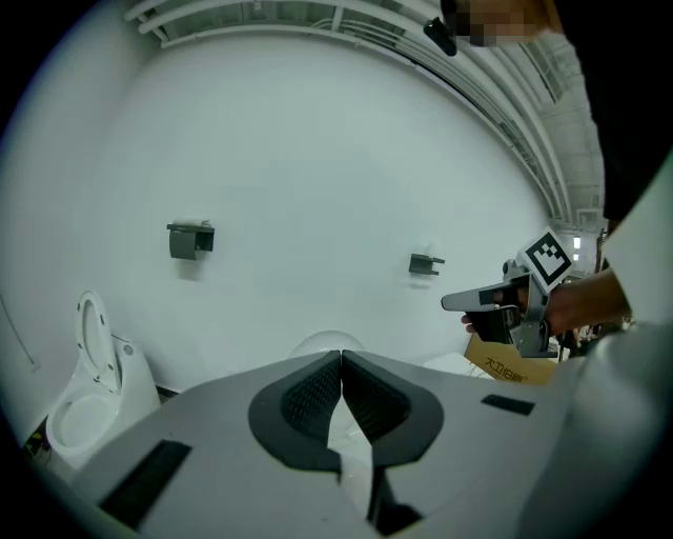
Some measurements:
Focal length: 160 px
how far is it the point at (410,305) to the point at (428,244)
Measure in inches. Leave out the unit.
14.4
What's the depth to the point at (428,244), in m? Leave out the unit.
0.832
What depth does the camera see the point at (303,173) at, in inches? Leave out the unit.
24.6
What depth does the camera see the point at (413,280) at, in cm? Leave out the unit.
84.8
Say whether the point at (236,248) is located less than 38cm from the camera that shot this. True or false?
False
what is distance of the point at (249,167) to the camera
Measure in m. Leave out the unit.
0.564
